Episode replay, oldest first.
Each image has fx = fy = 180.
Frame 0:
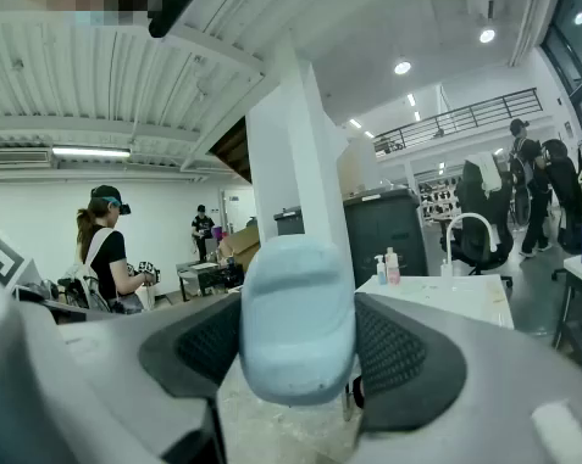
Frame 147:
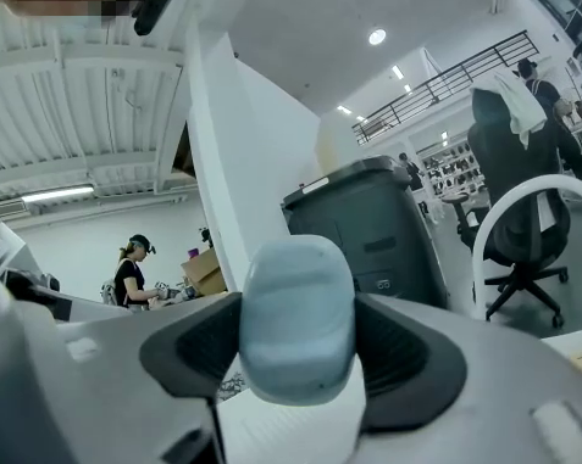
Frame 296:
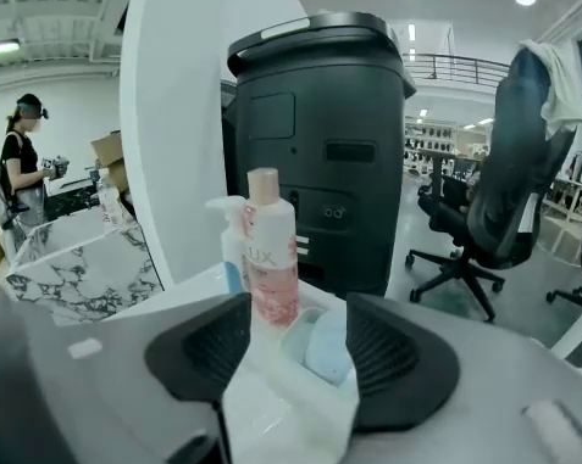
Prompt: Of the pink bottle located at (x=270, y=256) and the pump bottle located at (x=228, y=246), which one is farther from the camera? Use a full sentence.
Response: Measured from the camera, the farther of the pump bottle located at (x=228, y=246) and the pink bottle located at (x=270, y=256) is the pump bottle.

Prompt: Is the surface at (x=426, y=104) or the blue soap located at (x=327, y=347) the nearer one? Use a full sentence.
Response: From the camera's viewpoint, the closer of the surface at (x=426, y=104) and the blue soap located at (x=327, y=347) is the blue soap located at (x=327, y=347).

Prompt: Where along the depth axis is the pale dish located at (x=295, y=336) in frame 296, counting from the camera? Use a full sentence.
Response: The pale dish located at (x=295, y=336) in frame 296 sits 0.23 m from the camera.

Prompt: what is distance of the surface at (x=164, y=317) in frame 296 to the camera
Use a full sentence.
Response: The surface at (x=164, y=317) in frame 296 has a depth from the camera of 0.07 m.

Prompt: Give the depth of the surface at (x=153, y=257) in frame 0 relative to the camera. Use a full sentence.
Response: From the look of it, the surface at (x=153, y=257) in frame 0 is 3.16 m from the camera.

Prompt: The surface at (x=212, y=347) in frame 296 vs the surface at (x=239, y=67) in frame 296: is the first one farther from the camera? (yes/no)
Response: No

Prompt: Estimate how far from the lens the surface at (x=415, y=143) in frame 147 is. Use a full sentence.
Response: Relative to the camera, the surface at (x=415, y=143) in frame 147 sits at a depth of 4.31 m.

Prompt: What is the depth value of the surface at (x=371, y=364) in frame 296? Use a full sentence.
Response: The estimated depth of the surface at (x=371, y=364) in frame 296 from the camera is 0.09 m.

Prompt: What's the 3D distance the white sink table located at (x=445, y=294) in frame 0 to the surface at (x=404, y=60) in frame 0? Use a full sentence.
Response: The estimated distance from the surface at (x=404, y=60) in frame 0 to the white sink table located at (x=445, y=294) in frame 0 is 6.38 m.

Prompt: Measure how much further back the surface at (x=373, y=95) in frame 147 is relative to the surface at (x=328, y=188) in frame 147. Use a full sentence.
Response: Behind the surface at (x=328, y=188) in frame 147, at a greater camera distance, sits the surface at (x=373, y=95) in frame 147, by 3.90 m.

